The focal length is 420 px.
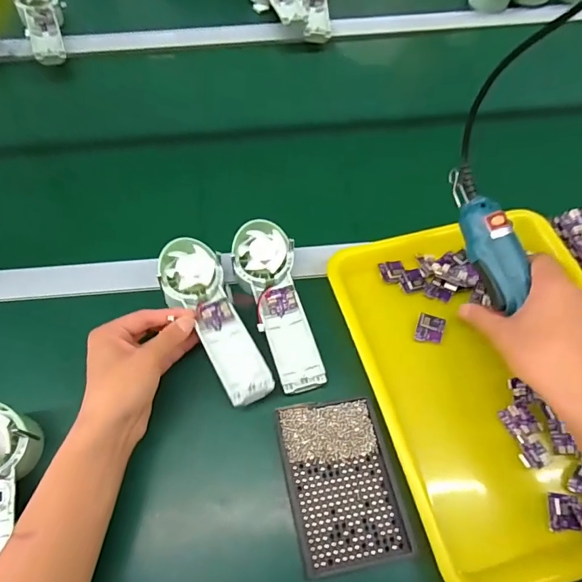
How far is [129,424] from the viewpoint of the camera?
0.329m

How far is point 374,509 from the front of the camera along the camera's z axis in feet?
1.125

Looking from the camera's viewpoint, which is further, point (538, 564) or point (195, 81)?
point (195, 81)

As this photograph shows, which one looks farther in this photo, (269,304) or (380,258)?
(380,258)

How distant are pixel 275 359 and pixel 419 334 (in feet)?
0.489

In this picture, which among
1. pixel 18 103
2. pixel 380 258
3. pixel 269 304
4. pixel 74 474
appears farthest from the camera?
pixel 18 103

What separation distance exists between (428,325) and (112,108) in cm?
65.0

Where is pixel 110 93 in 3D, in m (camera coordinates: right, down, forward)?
(-0.307, -0.327, 0.738)

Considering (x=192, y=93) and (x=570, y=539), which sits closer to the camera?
(x=570, y=539)

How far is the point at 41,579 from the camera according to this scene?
10.25 inches

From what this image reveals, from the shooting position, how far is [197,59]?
28.27 inches

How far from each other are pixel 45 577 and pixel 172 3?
0.954 m

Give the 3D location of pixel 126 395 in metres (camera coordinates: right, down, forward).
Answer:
(-0.131, 0.084, 0.322)

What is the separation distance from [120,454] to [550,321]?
1.181ft

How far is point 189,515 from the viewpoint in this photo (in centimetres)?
35.4

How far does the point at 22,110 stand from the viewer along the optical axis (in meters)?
0.705

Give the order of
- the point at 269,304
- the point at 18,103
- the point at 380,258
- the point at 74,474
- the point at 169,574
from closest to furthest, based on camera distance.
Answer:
the point at 74,474, the point at 169,574, the point at 269,304, the point at 380,258, the point at 18,103

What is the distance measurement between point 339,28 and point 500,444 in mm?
625

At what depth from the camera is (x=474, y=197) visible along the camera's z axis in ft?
1.323

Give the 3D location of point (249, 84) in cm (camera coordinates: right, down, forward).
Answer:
(-7.1, -33.4, 73.6)

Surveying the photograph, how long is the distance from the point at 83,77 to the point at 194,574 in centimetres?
74.4

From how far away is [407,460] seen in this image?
13.84 inches

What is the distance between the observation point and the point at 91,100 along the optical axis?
0.733 m
